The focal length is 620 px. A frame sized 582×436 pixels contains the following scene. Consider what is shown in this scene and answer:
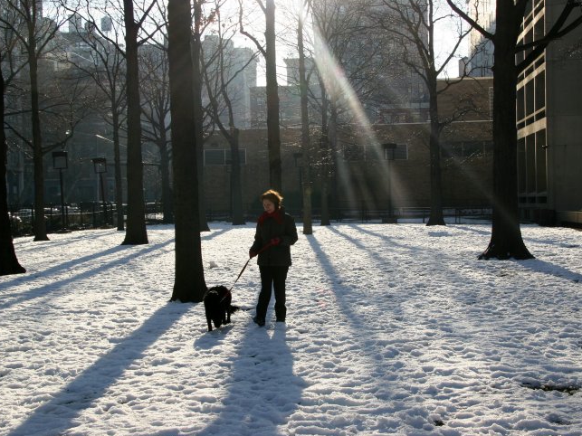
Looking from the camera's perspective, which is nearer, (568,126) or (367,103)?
(568,126)

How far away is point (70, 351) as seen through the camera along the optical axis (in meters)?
6.53

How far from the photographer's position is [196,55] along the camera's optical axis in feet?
88.6

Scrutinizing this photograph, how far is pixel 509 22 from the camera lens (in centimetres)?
1349

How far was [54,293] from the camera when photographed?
1041 centimetres

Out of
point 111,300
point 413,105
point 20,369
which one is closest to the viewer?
point 20,369

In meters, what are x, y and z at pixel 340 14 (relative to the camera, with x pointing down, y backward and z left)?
(-11.05, -33.75, -2.70)

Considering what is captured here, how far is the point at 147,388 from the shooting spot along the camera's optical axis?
517 cm

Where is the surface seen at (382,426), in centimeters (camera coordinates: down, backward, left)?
(140, -416, -61)

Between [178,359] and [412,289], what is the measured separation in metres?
5.02

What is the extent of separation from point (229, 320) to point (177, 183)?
2.69 metres

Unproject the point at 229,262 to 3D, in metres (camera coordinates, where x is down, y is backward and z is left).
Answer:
(1.04, -14.45, 1.42)

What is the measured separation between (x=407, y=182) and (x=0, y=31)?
4206 cm

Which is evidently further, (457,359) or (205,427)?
(457,359)

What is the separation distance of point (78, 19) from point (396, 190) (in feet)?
85.7

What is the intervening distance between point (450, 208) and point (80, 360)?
124ft

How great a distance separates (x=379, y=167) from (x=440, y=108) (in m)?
10.1

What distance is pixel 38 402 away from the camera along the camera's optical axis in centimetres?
489

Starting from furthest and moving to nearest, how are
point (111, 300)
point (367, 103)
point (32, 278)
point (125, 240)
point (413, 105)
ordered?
point (413, 105), point (367, 103), point (125, 240), point (32, 278), point (111, 300)

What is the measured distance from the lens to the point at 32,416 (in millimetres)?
4570

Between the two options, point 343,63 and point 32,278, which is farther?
point 343,63

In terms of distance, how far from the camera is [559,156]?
96.6 ft

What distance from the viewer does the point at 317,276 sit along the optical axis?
1200cm
